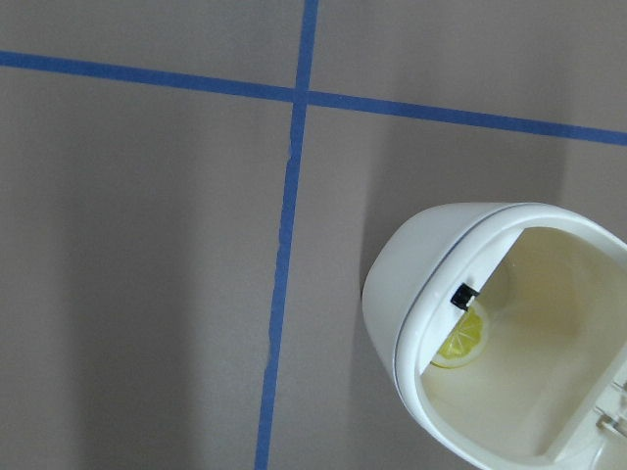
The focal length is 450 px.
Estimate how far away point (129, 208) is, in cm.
32.5
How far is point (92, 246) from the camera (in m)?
0.326
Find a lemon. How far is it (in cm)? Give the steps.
Pixel: (466, 340)
Edge pixels: (448, 367), (485, 314)
Size in the image = sqrt((485 - 448)**2 + (367 - 314)**2) = 65 px
Actual size ~ 5.0 cm
Depth = focal length * actual size / size in the image = 450 * 5.0 / 65 = 34.6 cm
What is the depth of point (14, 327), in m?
0.327
